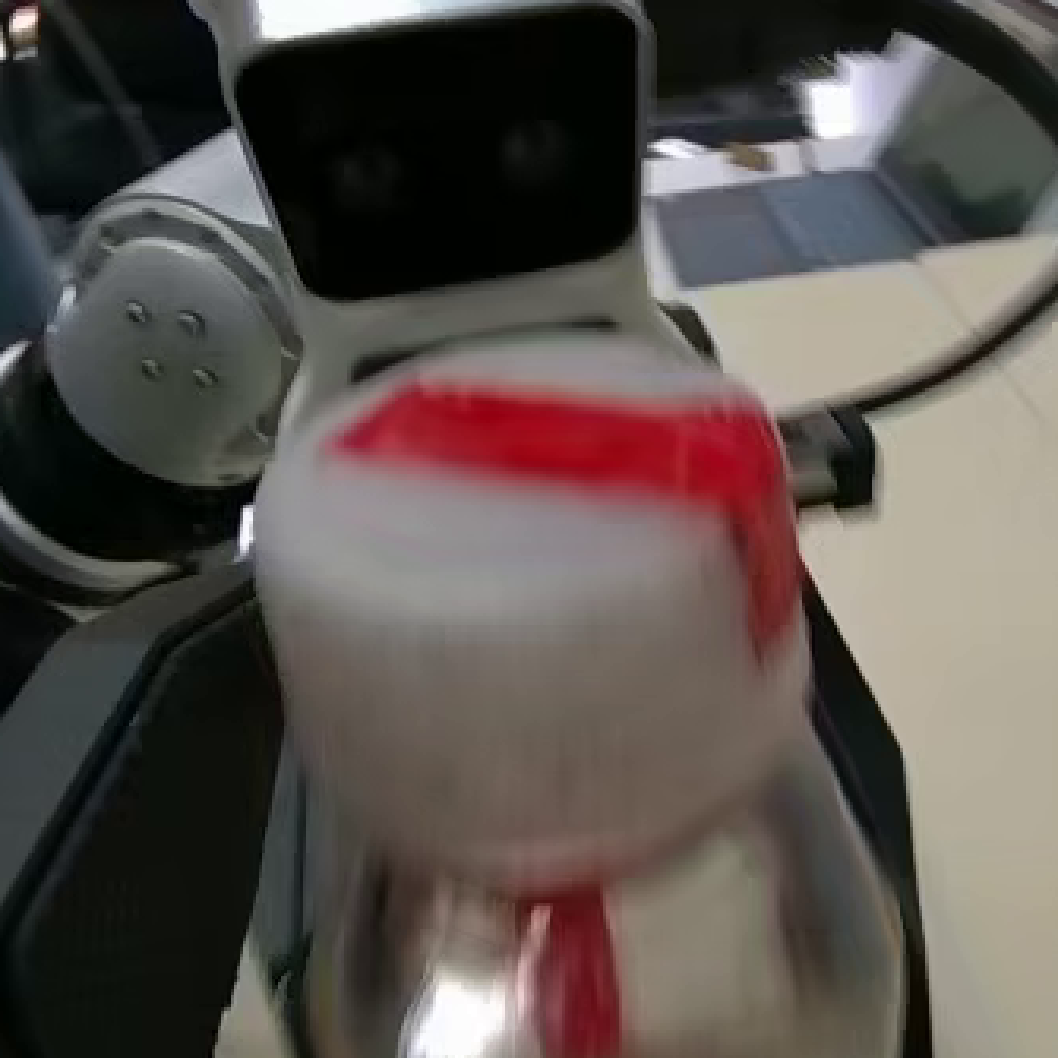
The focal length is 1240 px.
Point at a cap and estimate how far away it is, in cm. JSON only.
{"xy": [538, 522], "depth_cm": 8.3}
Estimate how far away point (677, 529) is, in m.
0.08
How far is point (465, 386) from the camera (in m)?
0.09
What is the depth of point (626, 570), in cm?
8.0
